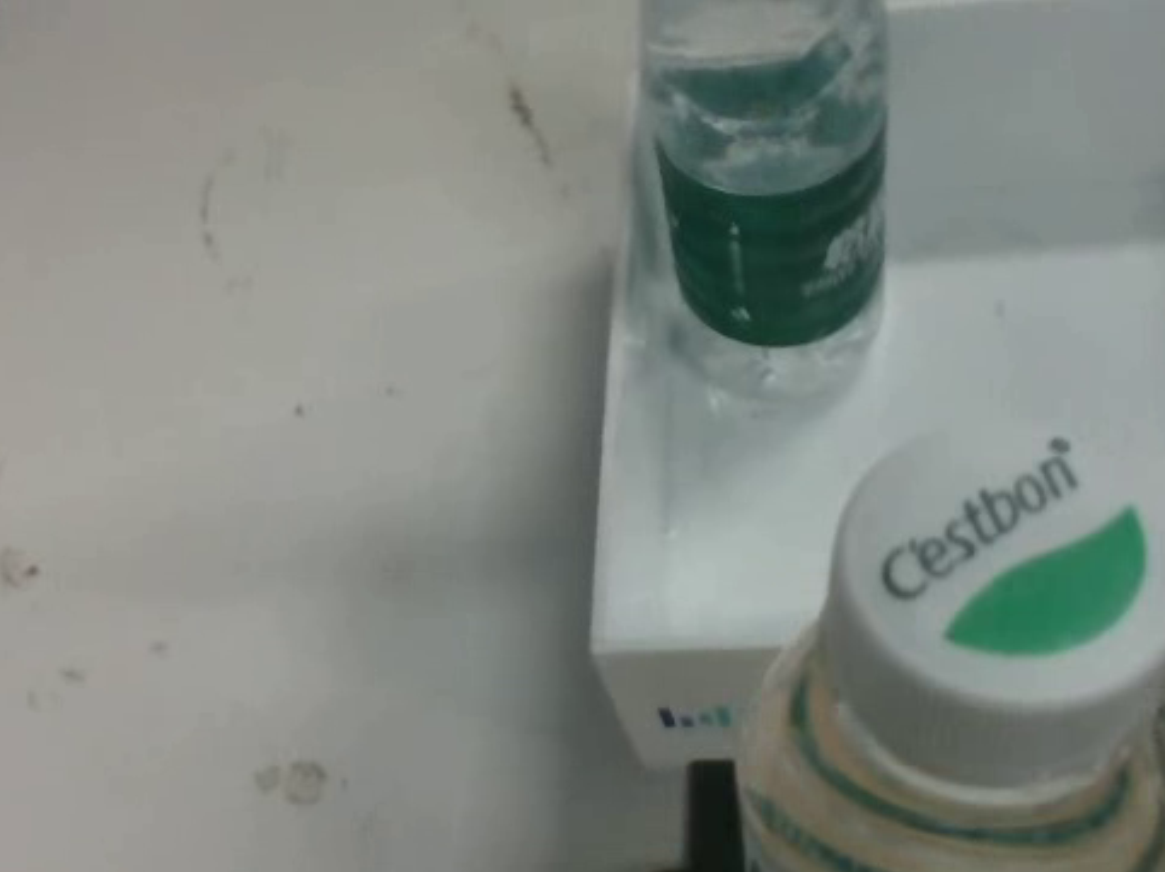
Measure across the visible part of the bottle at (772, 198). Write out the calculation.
True size ~ 5.7 cm
Endpoints: (663, 198), (881, 198)
Apparent size = 881 - 663 = 218 px
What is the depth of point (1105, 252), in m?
0.46
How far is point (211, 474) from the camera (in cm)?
46.5
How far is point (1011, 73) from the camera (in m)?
0.43
